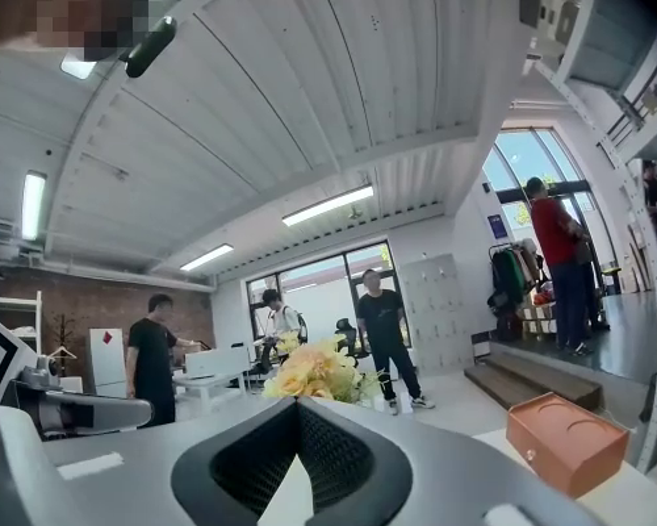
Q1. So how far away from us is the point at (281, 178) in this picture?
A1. ~2.32 m

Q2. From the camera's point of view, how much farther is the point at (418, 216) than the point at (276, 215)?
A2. ~0.68 m

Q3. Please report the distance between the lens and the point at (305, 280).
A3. ~4.42 m

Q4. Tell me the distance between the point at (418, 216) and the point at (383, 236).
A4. ~0.76 m

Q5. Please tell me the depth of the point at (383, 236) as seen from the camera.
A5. ~3.95 m

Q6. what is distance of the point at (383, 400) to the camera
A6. ~1.98 m

